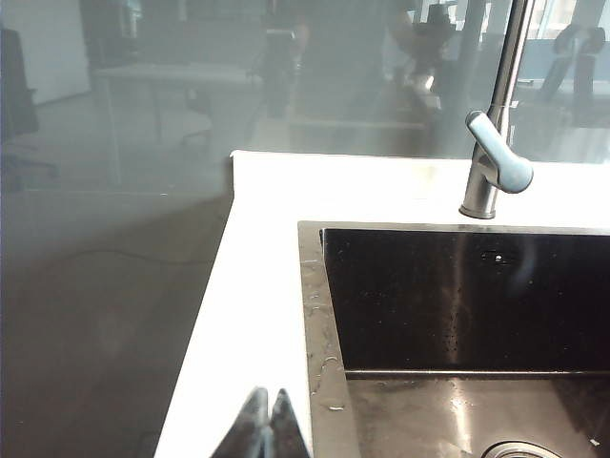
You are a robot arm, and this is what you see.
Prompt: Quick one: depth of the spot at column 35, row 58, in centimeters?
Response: approx. 54.1 centimeters

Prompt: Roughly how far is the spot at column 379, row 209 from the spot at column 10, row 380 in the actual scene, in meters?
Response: approx. 0.667 meters

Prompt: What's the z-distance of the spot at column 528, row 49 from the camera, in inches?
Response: approx. 23.3 inches

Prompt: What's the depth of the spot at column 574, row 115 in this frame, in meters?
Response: approx. 0.630 meters

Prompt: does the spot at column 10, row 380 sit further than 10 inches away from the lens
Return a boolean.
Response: true

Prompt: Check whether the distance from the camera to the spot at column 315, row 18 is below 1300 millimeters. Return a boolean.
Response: true

